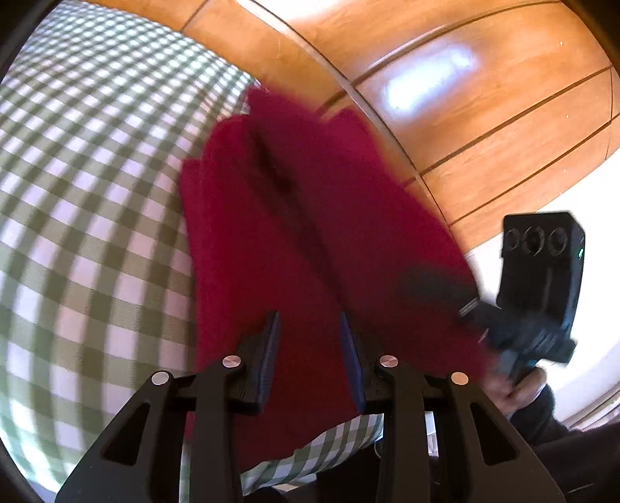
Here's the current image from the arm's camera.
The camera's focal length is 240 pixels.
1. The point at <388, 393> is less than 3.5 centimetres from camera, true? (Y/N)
N
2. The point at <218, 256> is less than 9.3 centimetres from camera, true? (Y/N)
N
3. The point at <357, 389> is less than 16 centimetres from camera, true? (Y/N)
Y
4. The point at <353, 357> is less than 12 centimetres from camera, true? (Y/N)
Y
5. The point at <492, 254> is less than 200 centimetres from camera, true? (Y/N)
Y
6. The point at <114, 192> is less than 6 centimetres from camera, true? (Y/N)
N
